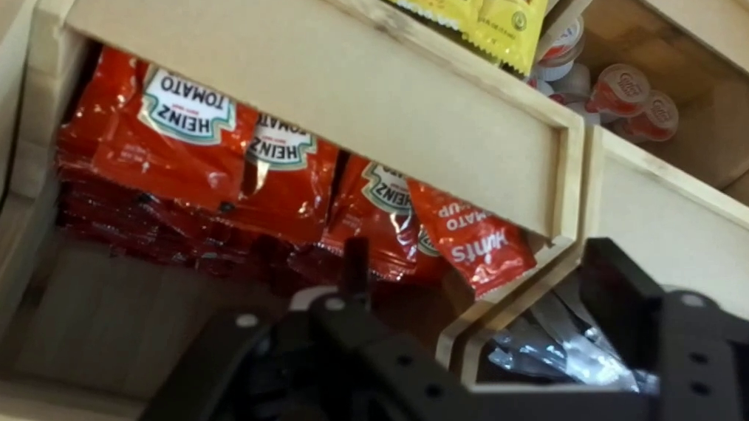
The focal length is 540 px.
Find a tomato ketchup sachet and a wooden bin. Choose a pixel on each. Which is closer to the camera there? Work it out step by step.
Tomato ketchup sachet: pixel (480, 241), depth ~ 16.7 cm
Wooden bin: pixel (703, 244), depth ~ 22.1 cm
Comparison: 16.7 < 22.1
Closer to the camera: tomato ketchup sachet
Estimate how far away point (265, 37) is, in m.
0.139
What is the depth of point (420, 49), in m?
0.163
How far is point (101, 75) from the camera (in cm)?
14.0
